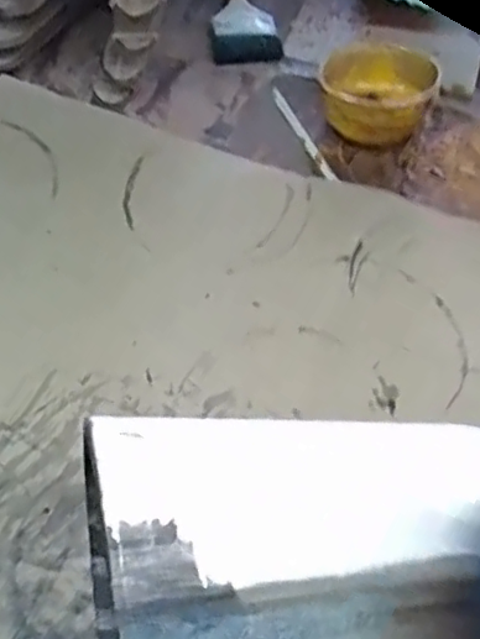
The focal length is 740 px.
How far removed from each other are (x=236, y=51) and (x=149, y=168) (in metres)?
0.192

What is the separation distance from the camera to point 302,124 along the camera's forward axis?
783 mm

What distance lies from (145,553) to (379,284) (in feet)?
1.446

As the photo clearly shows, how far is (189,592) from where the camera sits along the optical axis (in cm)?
26.2

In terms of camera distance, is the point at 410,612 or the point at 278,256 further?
the point at 278,256

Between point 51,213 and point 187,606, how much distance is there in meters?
0.501

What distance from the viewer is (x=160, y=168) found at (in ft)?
2.408

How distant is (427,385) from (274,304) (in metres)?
0.146

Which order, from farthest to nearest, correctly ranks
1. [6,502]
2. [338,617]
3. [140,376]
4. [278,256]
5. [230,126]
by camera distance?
[230,126] > [278,256] > [140,376] > [6,502] > [338,617]

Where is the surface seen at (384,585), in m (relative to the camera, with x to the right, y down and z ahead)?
(0.055, 0.103, 0.284)

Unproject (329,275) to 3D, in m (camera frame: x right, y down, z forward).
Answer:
(0.080, -0.039, 0.668)

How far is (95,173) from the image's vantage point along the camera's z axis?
720 mm

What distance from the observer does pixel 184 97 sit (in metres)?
0.796

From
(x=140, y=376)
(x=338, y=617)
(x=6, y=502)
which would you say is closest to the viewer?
(x=338, y=617)

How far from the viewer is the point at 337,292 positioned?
0.660 metres

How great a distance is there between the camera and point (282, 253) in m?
0.683

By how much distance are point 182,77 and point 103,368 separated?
14.55 inches

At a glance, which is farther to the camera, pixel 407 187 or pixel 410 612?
pixel 407 187

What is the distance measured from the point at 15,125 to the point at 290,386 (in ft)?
1.262

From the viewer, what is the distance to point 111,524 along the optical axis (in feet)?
0.888

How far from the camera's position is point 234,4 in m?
0.861

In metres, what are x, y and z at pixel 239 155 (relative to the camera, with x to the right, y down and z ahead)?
(-0.001, -0.165, 0.754)

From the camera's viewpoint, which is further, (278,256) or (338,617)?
(278,256)
